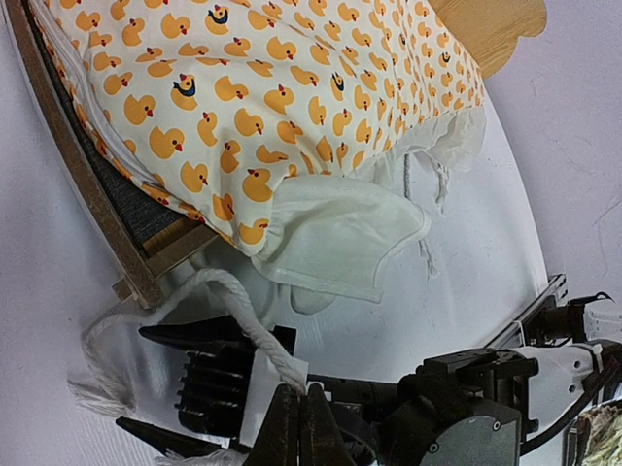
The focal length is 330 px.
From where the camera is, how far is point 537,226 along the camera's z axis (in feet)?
2.149

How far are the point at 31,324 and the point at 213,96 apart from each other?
0.660ft

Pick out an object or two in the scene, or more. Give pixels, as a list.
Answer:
- white rope (238,301)

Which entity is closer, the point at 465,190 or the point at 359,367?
the point at 359,367

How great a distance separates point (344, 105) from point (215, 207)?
9.5 centimetres

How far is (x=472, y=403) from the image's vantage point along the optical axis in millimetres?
130

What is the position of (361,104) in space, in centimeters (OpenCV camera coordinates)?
(3.6, -7.6, 19.4)

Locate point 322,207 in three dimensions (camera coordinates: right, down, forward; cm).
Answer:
(0.9, -1.0, 16.0)

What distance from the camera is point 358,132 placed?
0.658 feet

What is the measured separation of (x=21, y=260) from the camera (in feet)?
0.593

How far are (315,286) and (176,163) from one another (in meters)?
0.093

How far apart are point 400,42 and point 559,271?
69.8 centimetres

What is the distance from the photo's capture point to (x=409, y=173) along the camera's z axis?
41.7 cm

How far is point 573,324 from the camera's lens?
0.430 m

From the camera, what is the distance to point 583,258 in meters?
0.567

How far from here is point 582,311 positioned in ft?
1.348

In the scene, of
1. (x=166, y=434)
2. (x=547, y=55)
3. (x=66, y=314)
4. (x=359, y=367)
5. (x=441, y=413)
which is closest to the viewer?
(x=441, y=413)

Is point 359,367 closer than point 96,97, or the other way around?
point 96,97
